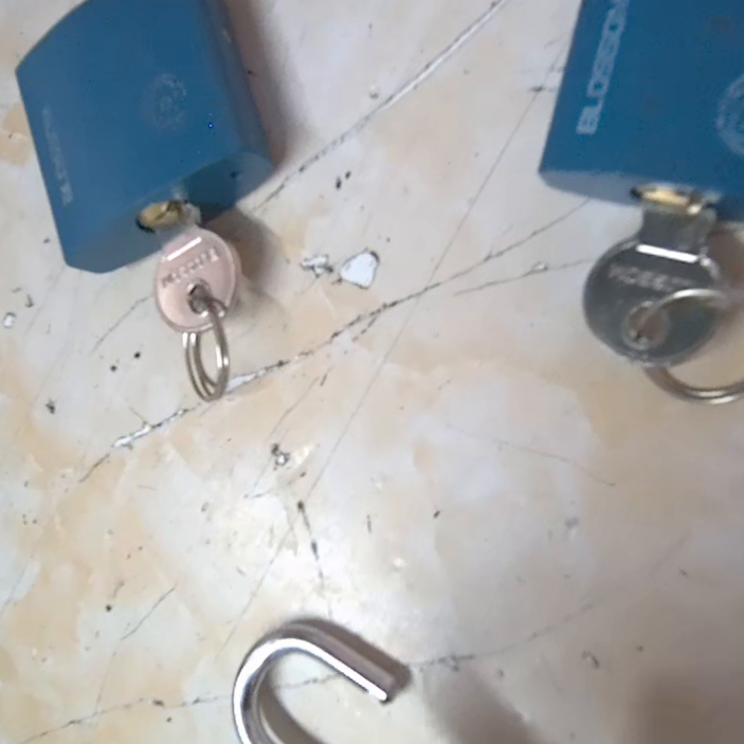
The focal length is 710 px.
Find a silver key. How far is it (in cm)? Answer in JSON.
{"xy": [655, 265], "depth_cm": 10.0}
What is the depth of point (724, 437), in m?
0.10
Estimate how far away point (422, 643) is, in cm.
12.3
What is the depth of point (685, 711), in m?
0.11
